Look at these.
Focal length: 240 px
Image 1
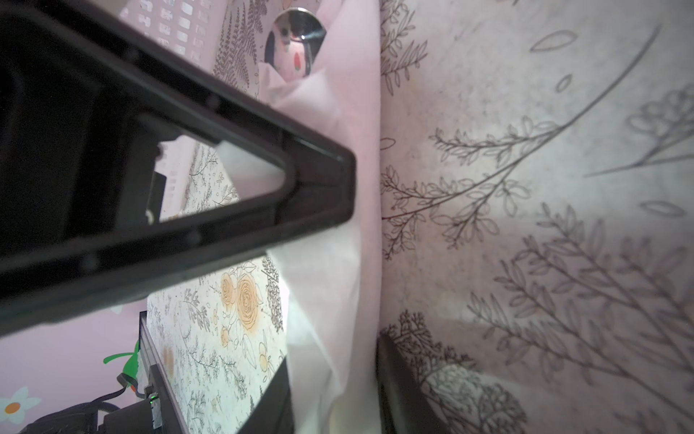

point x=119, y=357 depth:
560 mm
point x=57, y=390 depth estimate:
493 mm
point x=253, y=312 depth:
180 mm
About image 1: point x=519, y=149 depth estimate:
68 mm
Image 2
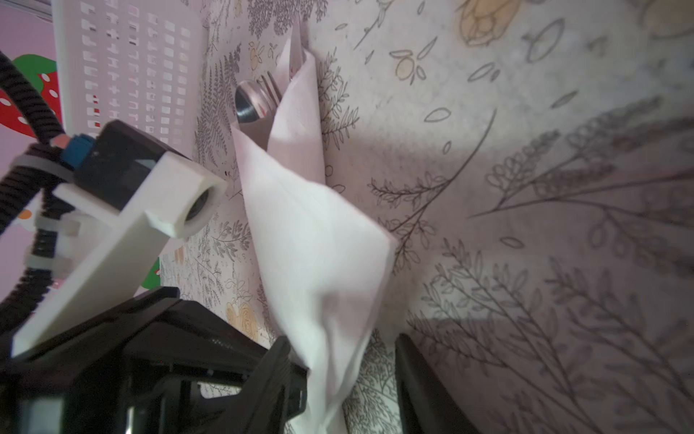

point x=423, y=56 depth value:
87 mm
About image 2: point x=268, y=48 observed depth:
168 mm
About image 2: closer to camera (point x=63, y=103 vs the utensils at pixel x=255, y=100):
The utensils at pixel x=255, y=100
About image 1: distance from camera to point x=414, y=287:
90 mm
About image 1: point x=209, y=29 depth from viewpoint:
242 mm
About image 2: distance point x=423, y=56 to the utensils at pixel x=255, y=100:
94 mm
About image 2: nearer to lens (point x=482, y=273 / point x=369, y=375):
Point x=482, y=273
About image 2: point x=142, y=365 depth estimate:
95 mm
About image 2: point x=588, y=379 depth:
59 mm
